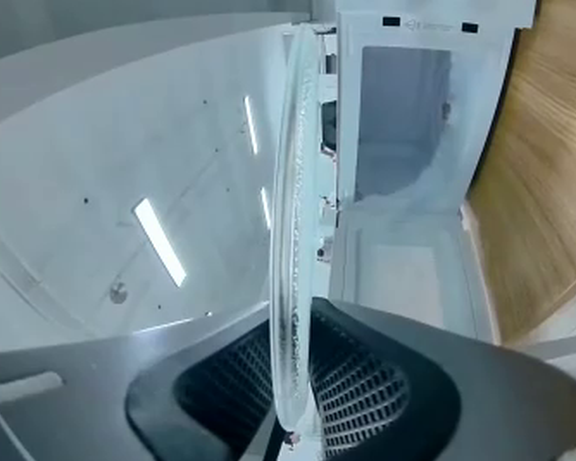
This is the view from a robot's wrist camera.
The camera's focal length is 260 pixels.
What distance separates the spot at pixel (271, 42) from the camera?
159.2 in
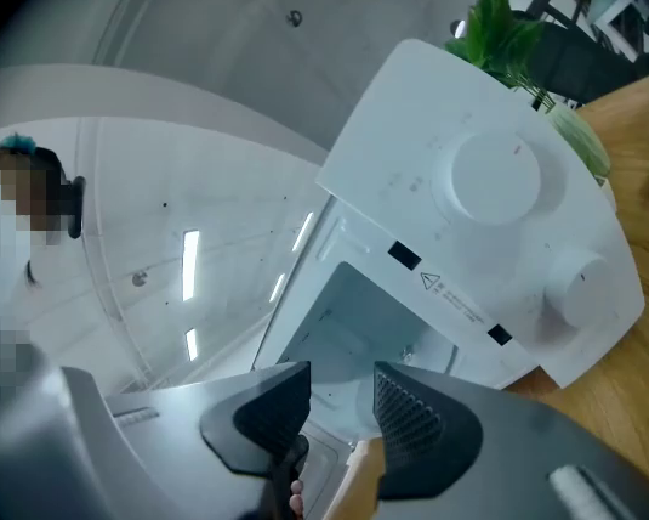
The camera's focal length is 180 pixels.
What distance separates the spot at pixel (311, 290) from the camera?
6.5 in
